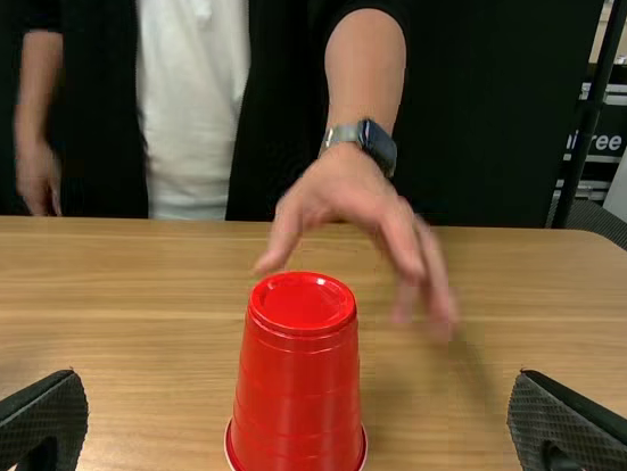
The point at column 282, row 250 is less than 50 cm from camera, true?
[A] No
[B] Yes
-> B
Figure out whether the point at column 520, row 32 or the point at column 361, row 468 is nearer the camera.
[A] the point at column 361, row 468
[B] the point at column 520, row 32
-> A
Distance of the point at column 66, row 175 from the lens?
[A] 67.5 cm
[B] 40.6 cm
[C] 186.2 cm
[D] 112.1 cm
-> A
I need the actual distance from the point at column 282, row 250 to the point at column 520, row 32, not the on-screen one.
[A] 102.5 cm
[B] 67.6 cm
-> B
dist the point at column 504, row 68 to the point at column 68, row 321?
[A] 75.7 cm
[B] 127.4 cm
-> A
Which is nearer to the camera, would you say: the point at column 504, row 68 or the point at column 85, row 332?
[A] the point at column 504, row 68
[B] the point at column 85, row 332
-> B
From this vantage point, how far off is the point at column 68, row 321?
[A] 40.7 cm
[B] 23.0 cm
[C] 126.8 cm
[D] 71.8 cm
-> A
